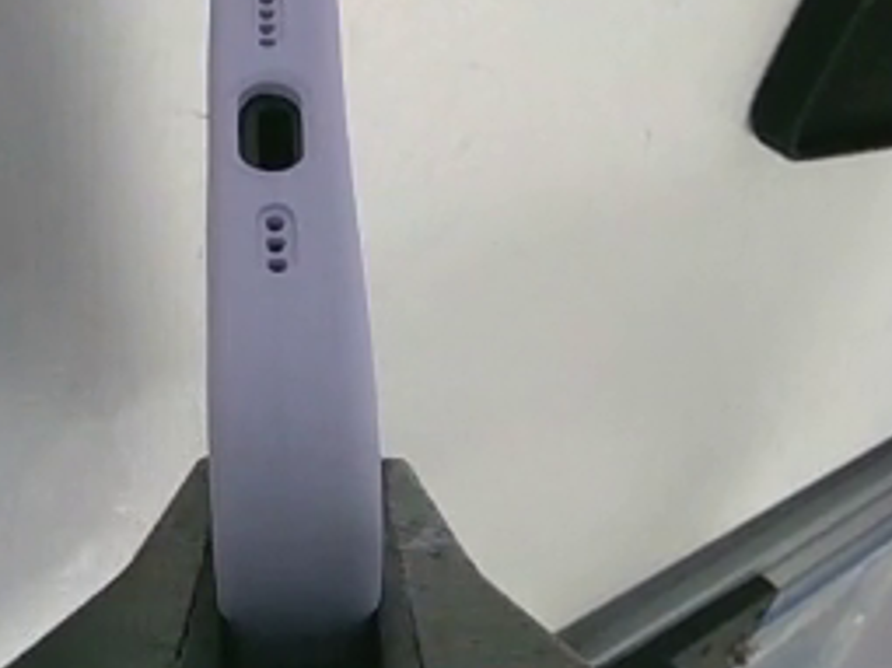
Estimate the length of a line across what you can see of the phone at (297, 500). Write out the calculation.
Real size ~ 1.3 cm
Edge pixels: (211, 505), (379, 497)
Size in pixels = sqrt((379 - 211)**2 + (505 - 497)**2) = 168 px
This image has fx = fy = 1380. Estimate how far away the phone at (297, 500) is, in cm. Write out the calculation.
Depth = focal length * real size / size in pixels = 1380 * 1.3 / 168 = 10.7 cm
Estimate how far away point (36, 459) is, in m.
0.228
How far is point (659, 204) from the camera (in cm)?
32.2
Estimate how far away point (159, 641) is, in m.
0.092
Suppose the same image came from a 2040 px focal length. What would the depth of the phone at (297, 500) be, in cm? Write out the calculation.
Depth = focal length * real size / size in pixels = 2040 * 1.3 / 168 = 15.8 cm
